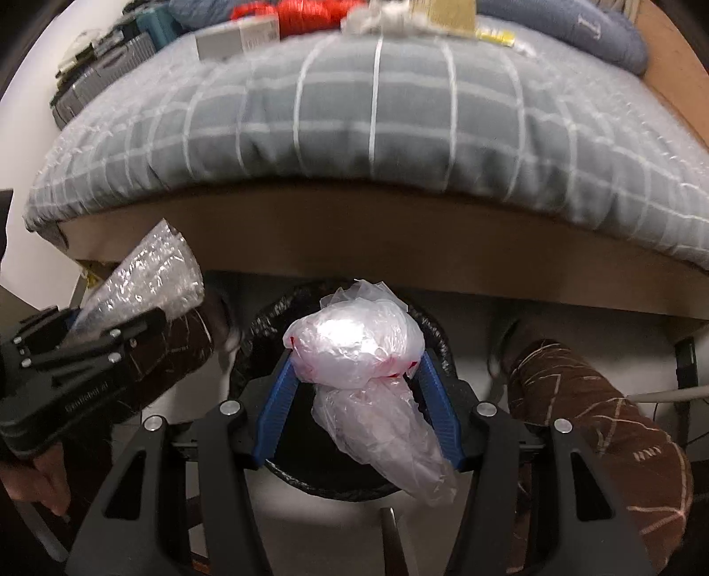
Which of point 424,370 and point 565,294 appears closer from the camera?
point 424,370

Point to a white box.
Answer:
(235, 40)

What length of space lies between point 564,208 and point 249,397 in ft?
0.730

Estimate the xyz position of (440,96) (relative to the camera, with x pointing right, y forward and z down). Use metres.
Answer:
(0.048, 0.131, -0.116)

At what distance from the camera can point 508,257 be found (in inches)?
10.12

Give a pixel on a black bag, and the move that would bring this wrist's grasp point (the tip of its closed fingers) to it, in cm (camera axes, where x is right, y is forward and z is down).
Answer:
(328, 482), offset (-4.0, 13.9, 19.8)

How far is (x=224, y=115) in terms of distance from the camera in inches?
5.86

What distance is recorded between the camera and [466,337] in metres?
0.566

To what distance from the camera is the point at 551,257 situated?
238 mm

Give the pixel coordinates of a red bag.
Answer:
[305,13]

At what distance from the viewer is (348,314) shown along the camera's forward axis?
3.73 inches

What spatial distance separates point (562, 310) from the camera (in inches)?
19.55

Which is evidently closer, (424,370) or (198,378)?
(424,370)

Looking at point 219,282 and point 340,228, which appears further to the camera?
point 219,282

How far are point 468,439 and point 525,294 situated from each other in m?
0.328

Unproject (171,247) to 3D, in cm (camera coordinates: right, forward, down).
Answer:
(-12.4, 14.7, -2.7)

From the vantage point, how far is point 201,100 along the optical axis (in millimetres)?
148

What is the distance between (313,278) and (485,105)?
0.294 meters

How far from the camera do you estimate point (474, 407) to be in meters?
0.073

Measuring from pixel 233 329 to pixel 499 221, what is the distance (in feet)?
1.972
